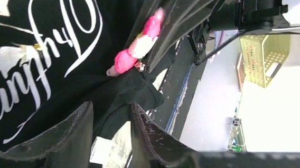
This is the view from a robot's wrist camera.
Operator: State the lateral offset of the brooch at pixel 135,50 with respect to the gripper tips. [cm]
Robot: Right by 1.6 centimeters
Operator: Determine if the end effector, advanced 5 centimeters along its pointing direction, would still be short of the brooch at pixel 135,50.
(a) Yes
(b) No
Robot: b
